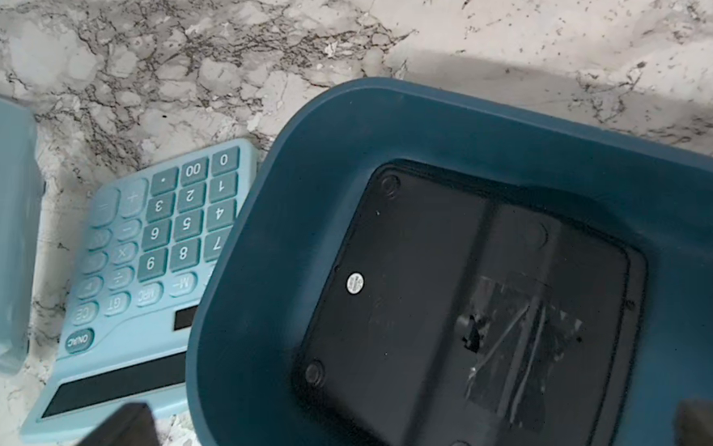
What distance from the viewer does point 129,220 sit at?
1.143 feet

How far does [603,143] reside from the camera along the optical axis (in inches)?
7.91

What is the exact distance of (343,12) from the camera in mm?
349

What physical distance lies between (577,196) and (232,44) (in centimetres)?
25.4

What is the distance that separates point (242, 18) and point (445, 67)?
6.36 inches

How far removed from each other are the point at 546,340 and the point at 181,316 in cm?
18.6

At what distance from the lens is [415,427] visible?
244 mm

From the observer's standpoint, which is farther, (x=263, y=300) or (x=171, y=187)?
(x=171, y=187)

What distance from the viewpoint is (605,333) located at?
0.231 m

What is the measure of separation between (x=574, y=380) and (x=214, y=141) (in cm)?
25.3

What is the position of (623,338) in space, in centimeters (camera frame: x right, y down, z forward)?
(11.4, 4.4, 23.2)

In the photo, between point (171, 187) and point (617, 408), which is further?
point (171, 187)

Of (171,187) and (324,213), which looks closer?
(324,213)

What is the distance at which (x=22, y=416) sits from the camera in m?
0.365

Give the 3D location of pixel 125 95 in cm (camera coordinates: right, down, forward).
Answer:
(-16.9, -9.1, 40.7)

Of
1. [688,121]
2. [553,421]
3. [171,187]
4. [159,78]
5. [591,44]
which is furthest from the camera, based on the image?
[159,78]

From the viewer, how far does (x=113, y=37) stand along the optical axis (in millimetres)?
429

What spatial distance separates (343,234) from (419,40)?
0.120 m

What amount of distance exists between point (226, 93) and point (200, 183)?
69 mm

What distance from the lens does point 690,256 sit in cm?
23.6

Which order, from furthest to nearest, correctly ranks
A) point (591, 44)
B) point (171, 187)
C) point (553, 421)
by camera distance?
point (171, 187)
point (591, 44)
point (553, 421)

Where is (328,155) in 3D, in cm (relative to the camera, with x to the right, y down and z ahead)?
(-1.3, -3.5, 28.3)

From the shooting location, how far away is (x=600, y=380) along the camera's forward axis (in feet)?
0.754
